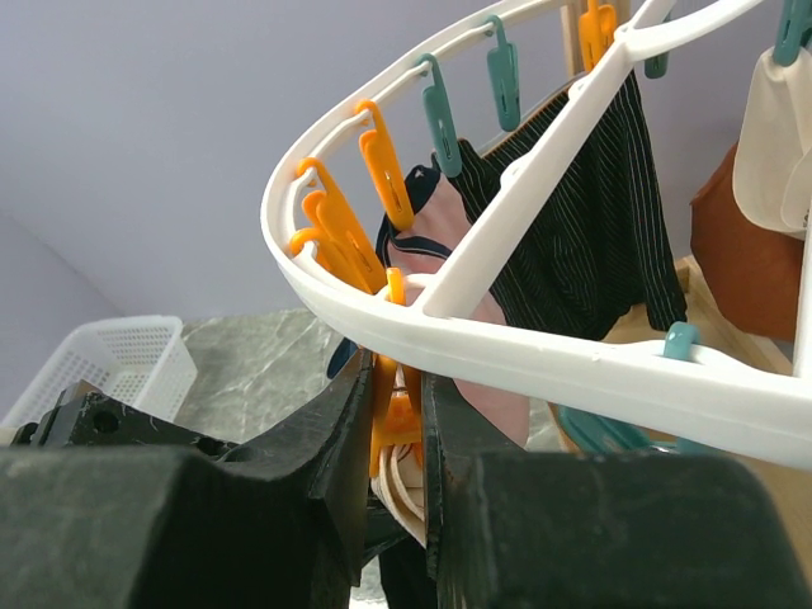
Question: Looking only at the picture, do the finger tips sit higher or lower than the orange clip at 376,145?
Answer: lower

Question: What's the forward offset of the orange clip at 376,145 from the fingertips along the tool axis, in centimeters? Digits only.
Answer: 14.2

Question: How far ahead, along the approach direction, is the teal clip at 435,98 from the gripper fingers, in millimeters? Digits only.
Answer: 188

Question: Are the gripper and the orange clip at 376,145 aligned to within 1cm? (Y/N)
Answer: N

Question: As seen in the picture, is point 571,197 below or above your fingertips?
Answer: above

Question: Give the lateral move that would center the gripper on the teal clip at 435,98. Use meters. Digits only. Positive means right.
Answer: +0.015

